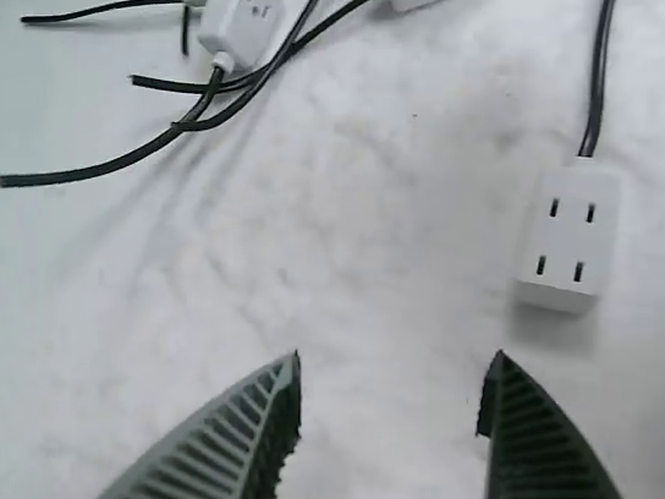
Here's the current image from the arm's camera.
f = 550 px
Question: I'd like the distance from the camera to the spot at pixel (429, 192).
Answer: 23.0 centimeters.

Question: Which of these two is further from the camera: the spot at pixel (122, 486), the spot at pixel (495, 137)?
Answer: The spot at pixel (495, 137).

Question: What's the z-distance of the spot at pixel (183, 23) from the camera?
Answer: 30.4 centimeters.

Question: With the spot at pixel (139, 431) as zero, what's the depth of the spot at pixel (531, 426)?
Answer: -13.6 centimeters.

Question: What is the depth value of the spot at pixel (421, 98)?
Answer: 24.6 centimeters.

